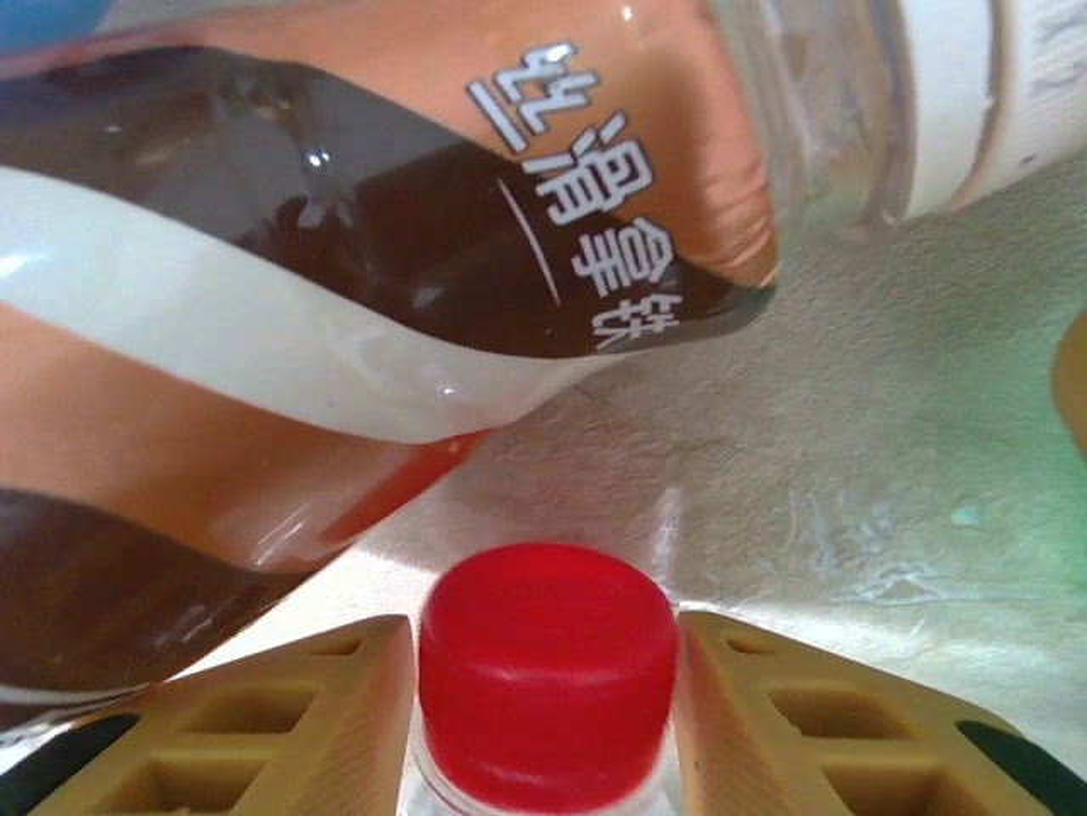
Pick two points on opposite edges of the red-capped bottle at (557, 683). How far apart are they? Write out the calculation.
True size ~ 3.1 cm
Endpoints: (418, 676), (675, 689)
Size in pixels = sqrt((675 - 418)**2 + (689 - 676)**2) = 257 px
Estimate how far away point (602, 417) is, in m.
0.089
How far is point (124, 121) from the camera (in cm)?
3.9
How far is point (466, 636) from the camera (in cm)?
7.6
